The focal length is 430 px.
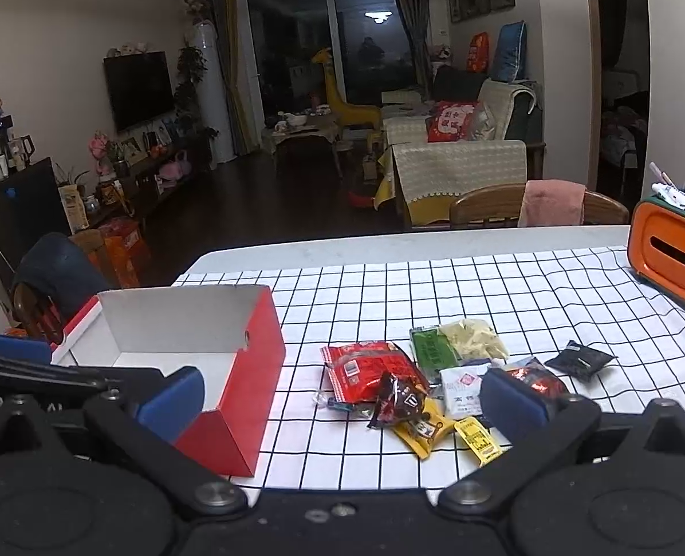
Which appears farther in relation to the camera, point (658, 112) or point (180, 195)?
point (180, 195)

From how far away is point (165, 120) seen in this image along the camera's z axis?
4080mm

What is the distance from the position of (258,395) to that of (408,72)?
16.551 ft

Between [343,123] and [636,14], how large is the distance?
388.2 centimetres

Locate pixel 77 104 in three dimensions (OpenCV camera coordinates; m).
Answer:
(-2.064, -1.342, 2.659)

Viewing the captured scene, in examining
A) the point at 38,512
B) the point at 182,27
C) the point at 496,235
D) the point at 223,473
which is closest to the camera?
the point at 38,512

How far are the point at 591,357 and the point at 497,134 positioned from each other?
200.1cm

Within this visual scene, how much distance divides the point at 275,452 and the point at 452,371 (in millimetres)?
212

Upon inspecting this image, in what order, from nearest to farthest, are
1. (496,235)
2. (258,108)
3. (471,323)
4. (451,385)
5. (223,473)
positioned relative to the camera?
(223,473), (451,385), (471,323), (496,235), (258,108)

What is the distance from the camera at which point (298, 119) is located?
3.765m

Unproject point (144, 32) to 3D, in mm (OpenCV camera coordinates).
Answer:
(-2000, -2462, 3441)

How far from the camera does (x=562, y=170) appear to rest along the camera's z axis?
84.72 inches

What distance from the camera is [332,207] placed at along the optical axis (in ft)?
10.008

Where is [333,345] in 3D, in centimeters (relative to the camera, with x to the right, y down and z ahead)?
(-1.2, 9.2, 57.8)

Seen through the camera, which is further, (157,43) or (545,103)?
(157,43)

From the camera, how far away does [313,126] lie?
365.5cm

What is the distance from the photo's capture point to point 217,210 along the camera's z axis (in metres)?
3.337

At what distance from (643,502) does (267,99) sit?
546.7 centimetres

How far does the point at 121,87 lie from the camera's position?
3193 mm

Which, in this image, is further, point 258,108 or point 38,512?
point 258,108

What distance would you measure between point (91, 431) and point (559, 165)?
8.281 feet

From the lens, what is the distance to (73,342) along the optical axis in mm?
490

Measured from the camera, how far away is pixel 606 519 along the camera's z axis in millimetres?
44
